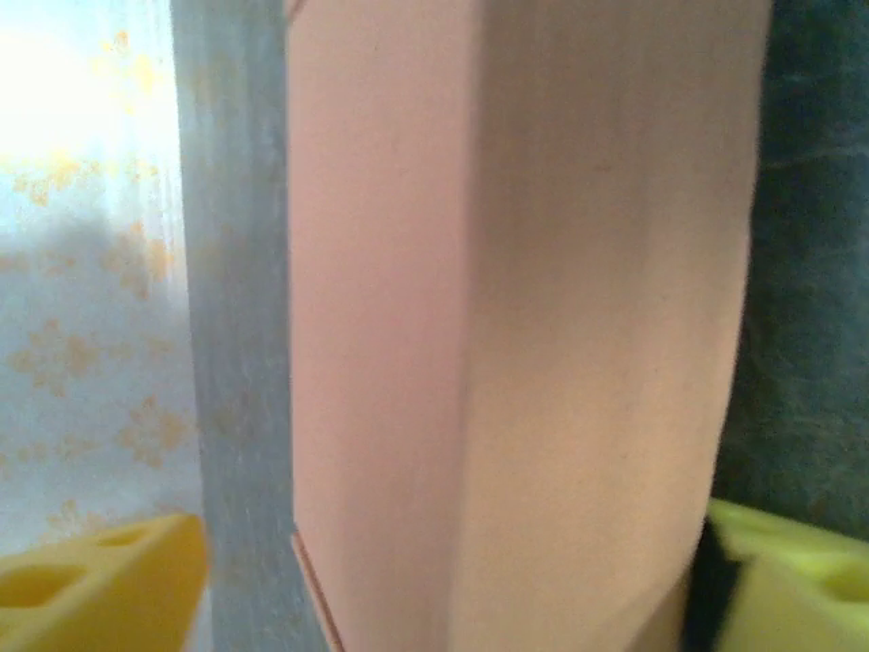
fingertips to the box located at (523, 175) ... 2.4 inches.
